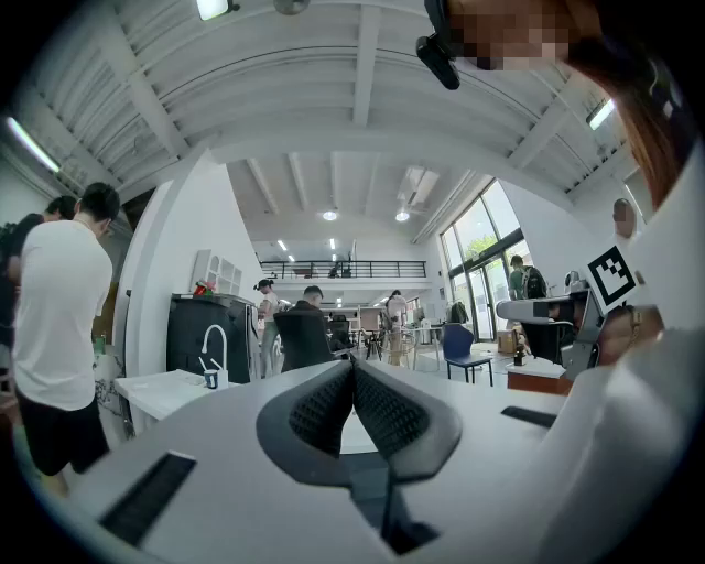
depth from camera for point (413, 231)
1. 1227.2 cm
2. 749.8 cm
2. 749.8 cm
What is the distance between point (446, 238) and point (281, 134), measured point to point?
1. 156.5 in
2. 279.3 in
2. 279.3 in
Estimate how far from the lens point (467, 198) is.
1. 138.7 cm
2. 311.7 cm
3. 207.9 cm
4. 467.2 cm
4. 467.2 cm
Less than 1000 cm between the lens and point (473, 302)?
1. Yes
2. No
1. Yes
